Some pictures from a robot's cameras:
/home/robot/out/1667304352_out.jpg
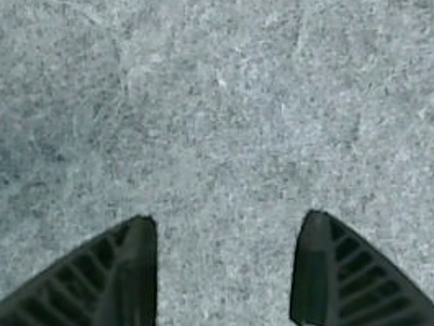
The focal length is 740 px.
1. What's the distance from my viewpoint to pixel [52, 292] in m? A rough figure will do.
Approx. 0.11 metres
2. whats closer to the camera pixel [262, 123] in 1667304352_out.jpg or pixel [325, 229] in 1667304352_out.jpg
Pixel [325, 229] in 1667304352_out.jpg
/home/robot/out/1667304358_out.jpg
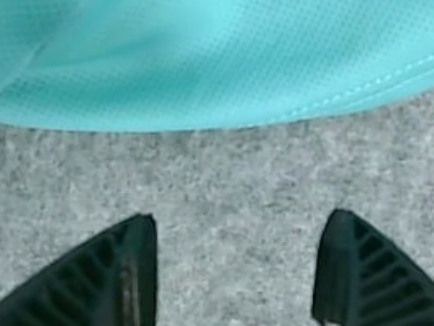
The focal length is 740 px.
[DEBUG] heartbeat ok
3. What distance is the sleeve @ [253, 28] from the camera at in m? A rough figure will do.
Approx. 0.18 metres
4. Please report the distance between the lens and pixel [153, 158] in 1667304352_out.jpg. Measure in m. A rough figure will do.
Approx. 0.21 metres
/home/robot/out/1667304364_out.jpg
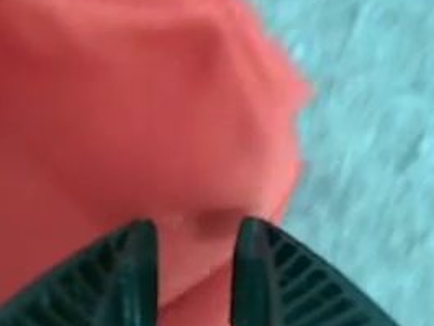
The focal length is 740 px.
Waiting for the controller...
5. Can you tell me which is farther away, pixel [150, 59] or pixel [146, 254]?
Pixel [150, 59]
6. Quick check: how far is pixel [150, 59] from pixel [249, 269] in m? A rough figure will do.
Approx. 0.05 metres
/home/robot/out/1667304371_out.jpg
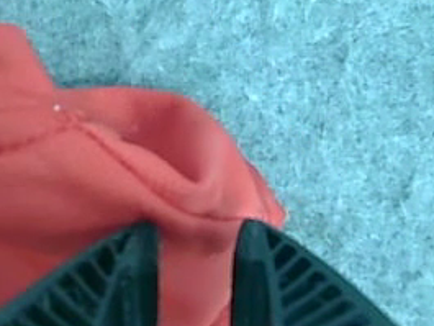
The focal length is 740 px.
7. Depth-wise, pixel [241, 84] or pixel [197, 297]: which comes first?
Pixel [197, 297]
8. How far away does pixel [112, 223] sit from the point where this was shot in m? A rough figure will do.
Approx. 0.15 metres
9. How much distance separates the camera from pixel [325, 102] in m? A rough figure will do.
Approx. 0.16 metres
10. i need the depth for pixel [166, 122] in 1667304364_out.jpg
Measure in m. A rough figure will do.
Approx. 0.15 metres
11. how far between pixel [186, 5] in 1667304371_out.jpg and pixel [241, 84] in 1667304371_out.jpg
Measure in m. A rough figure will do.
Approx. 0.02 metres
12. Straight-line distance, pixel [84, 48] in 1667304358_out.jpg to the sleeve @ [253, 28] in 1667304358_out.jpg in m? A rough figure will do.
Approx. 0.04 metres
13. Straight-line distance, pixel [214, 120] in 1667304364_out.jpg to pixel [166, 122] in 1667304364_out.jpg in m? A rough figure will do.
Approx. 0.01 metres
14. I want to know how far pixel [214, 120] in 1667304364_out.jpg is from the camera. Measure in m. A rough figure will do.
Approx. 0.15 metres
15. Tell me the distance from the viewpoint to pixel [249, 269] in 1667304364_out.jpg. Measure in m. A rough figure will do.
Approx. 0.12 metres
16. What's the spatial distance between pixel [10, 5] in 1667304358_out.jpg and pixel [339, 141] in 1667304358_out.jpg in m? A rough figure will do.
Approx. 0.09 metres
